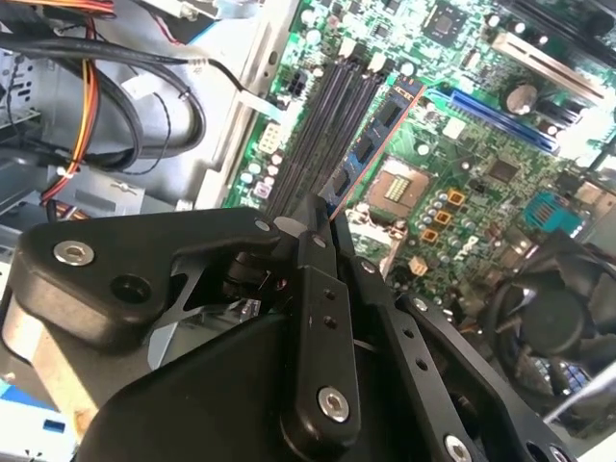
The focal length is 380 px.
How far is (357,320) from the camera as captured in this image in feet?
0.336

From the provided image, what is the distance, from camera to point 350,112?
0.263 metres

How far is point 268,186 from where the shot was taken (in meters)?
0.287

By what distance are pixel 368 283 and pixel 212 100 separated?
0.708ft

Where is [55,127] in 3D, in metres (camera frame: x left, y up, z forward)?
(0.189, 0.077, 0.282)

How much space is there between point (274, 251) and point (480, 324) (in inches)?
9.45

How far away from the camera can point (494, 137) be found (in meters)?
0.278

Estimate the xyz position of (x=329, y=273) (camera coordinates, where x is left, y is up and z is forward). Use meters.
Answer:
(-0.006, -0.012, 0.105)

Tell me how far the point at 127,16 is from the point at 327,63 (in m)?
0.134

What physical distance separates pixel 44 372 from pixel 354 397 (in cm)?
5.4

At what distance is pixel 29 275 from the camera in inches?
2.47

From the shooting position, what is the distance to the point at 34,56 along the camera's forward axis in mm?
213

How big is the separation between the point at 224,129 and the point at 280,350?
23.9 centimetres

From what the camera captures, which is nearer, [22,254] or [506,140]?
[22,254]

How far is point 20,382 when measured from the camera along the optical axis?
0.247 feet

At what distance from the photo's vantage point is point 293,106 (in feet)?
0.856

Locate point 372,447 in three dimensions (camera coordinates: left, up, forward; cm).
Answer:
(-1.1, -3.7, 6.5)

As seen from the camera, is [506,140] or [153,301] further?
[506,140]

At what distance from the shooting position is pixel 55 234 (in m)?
0.070

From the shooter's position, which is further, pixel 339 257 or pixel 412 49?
pixel 412 49

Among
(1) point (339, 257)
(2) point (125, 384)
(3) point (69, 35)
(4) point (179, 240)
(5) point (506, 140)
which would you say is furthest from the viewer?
(5) point (506, 140)

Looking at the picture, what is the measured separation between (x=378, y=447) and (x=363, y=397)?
0.034 feet

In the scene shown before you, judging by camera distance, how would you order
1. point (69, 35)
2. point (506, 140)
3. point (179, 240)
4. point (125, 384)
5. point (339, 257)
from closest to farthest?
point (125, 384) → point (179, 240) → point (339, 257) → point (69, 35) → point (506, 140)
